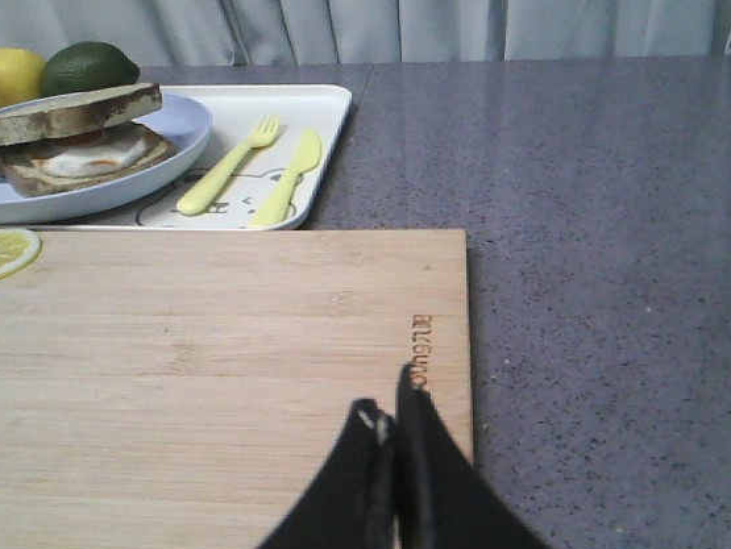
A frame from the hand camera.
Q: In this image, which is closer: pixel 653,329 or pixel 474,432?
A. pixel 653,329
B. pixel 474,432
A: B
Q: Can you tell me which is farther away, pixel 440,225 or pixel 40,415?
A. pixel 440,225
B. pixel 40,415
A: A
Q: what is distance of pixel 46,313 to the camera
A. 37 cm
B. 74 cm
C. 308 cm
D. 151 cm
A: A
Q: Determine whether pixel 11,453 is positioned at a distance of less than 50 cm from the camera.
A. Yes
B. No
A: A
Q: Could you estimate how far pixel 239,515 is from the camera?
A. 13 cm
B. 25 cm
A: B
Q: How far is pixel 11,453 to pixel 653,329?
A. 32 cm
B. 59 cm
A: A
